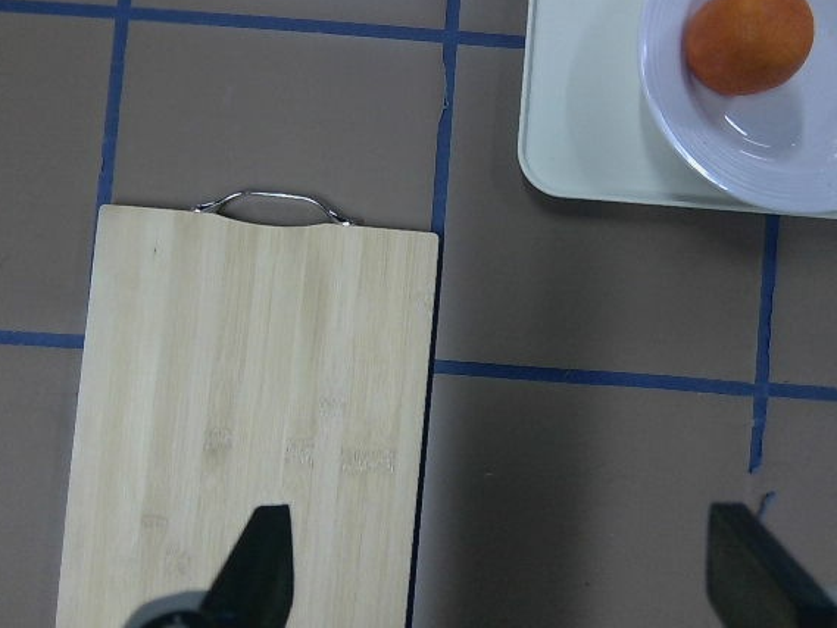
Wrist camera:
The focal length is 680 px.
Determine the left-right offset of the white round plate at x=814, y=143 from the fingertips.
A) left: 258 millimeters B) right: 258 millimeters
B
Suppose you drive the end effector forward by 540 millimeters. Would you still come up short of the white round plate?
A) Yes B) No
B
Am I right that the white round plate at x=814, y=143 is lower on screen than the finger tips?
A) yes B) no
B
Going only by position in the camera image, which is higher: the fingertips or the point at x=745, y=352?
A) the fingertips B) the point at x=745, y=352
B
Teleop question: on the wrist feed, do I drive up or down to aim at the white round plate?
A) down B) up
B
